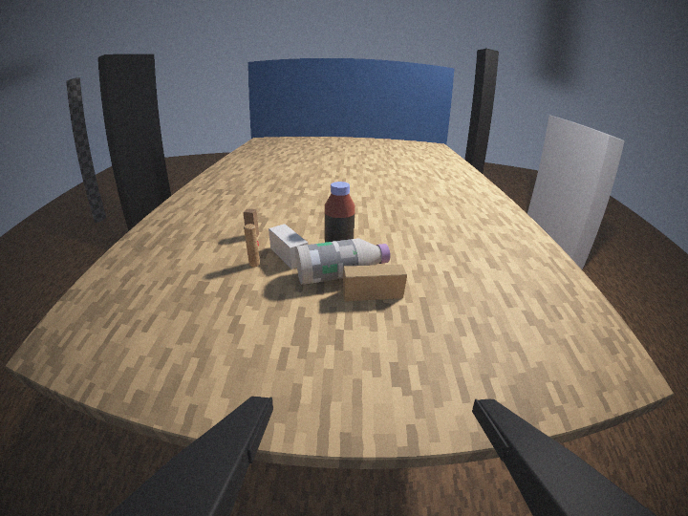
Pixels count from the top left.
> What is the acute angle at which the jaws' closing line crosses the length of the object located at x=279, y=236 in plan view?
52 degrees.
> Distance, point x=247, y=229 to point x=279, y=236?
6 cm.
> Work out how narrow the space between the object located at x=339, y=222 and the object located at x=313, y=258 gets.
3 cm.
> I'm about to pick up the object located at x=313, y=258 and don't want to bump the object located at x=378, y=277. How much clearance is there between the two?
1 cm.
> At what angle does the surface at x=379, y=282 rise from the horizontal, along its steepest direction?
90 degrees.
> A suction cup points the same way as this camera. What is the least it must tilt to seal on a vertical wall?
32 degrees.
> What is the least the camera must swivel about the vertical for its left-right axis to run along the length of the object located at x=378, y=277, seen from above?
6 degrees.
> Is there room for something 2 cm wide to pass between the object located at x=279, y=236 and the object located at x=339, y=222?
Yes.
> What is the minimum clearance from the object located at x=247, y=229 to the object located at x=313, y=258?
6 cm.
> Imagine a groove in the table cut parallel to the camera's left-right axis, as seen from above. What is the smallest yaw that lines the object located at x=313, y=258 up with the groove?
17 degrees.
